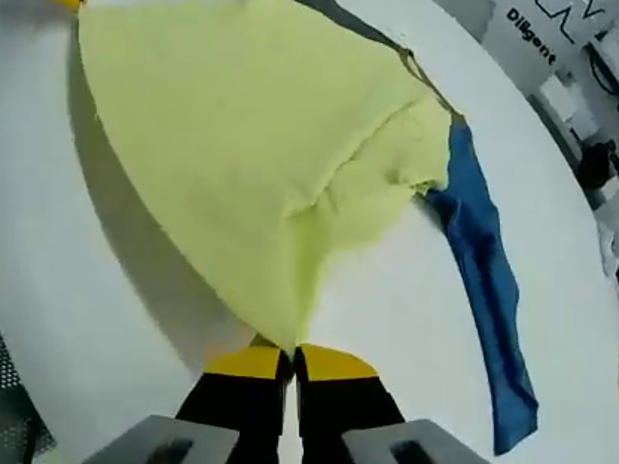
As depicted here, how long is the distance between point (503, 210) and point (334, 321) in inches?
11.57

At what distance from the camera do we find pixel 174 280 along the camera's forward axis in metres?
0.153

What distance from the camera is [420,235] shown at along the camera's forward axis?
9.87 inches

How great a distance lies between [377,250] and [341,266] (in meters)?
0.035

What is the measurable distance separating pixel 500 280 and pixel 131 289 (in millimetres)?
306

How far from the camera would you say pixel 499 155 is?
1.352 ft

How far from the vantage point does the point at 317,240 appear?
0.618 feet

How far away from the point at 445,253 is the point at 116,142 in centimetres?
26.7

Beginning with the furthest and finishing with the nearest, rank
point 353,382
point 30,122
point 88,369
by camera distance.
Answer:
1. point 30,122
2. point 88,369
3. point 353,382

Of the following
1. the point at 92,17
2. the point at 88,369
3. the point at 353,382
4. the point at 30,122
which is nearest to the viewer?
the point at 353,382

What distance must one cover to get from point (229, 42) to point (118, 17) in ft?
0.368

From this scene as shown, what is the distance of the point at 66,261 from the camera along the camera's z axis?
0.126m

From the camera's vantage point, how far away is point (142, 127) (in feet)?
0.558

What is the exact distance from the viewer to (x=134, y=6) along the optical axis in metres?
0.208

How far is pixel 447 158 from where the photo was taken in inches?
12.07

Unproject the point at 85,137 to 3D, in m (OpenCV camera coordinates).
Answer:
(-0.139, -0.057, 0.153)

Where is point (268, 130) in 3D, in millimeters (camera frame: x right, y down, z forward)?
(-27, -69, 204)

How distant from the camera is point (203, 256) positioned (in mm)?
154

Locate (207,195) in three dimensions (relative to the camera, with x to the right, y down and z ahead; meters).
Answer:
(-0.055, -0.019, 0.163)

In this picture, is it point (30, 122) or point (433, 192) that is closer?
point (30, 122)

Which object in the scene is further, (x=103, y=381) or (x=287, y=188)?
(x=287, y=188)

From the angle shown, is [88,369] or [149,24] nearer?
[88,369]

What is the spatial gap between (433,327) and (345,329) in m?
0.081
